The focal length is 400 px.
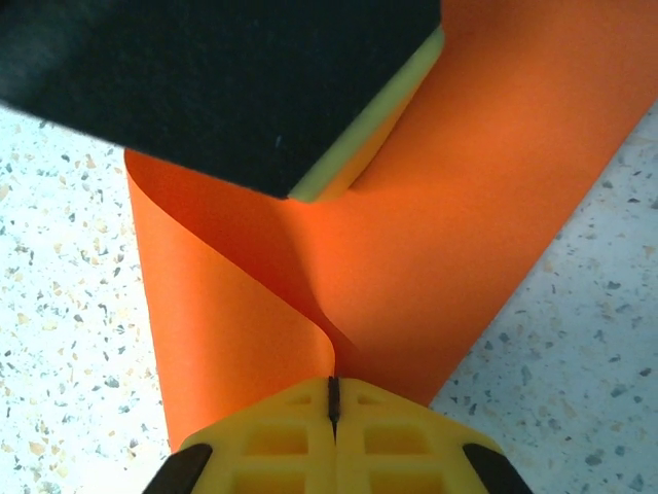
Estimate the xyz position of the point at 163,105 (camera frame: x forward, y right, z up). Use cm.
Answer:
(4.2, -1.7, 1.5)

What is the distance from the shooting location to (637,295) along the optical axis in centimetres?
8.8

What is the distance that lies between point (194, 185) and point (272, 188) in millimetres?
55

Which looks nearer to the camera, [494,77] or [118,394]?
[494,77]

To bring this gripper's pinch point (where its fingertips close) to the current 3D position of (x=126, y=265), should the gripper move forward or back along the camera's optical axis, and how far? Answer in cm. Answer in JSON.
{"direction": "forward", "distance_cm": 1.8}

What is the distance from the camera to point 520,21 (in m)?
0.09

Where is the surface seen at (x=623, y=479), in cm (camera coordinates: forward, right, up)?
(9.0, 6.6, -5.1)

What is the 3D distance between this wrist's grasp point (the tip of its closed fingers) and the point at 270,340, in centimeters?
2.2

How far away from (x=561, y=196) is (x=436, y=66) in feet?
0.14

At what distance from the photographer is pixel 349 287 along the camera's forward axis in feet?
0.32

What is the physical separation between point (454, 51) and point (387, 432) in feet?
0.27

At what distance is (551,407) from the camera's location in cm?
9.2

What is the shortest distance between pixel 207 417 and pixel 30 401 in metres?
0.06

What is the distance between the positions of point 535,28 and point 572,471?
101 millimetres

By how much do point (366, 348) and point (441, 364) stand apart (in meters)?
0.02

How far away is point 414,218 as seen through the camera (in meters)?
0.10

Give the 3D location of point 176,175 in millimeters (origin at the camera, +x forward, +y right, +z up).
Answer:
(103, -40, 19)

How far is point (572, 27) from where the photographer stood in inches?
3.41

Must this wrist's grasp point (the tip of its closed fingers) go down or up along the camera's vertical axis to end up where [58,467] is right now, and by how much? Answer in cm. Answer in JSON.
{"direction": "down", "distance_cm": 2.9}

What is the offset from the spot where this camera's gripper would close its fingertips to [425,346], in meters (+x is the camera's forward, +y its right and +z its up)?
(0.002, 0.021, 0.012)

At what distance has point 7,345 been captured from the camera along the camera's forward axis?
0.390 feet

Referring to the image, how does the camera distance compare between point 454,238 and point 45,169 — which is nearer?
point 454,238

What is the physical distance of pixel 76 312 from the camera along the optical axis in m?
0.11

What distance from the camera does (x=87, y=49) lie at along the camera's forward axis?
0.116 ft

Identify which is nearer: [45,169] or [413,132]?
[413,132]
